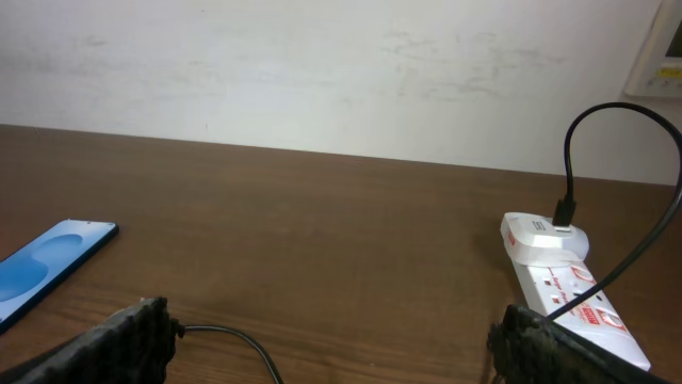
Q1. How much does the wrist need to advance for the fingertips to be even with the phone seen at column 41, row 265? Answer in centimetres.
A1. 20.9cm

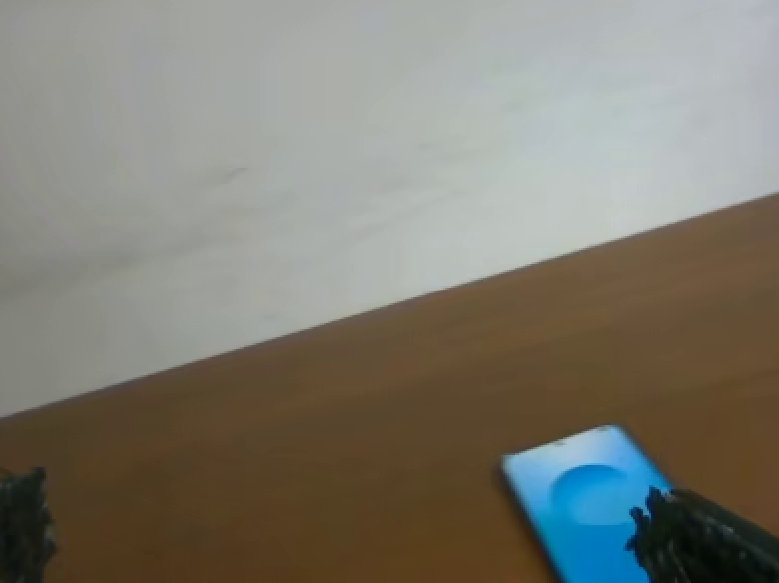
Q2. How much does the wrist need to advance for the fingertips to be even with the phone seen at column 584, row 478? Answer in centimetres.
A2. 20.2cm

